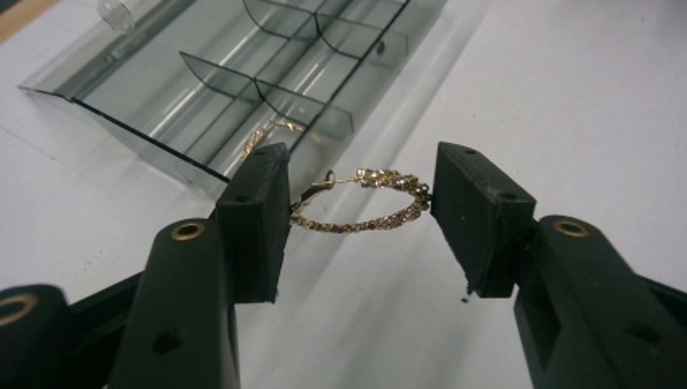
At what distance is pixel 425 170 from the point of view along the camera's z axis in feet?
0.568

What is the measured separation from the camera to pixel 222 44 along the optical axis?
23.0cm

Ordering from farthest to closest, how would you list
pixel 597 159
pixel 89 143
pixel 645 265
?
pixel 89 143 → pixel 597 159 → pixel 645 265

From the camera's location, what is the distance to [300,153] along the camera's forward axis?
0.139 meters

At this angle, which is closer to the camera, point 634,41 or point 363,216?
point 363,216

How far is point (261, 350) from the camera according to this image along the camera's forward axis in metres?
0.142

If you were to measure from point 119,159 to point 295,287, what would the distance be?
0.453 feet

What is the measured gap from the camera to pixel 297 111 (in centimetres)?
19.1

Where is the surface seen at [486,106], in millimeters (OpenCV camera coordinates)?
(77, -47, 187)

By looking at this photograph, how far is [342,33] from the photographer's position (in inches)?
8.88

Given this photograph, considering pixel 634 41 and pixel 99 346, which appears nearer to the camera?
pixel 99 346

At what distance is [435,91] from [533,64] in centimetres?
5.8

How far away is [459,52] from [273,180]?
0.561ft

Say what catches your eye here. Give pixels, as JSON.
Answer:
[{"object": "gold hoop earring", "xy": [362, 200]}]

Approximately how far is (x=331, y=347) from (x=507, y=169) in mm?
114

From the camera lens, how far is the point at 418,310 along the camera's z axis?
141mm

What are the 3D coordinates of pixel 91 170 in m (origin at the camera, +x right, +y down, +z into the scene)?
(-0.148, -0.014, 0.205)

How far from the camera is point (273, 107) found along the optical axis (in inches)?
7.74
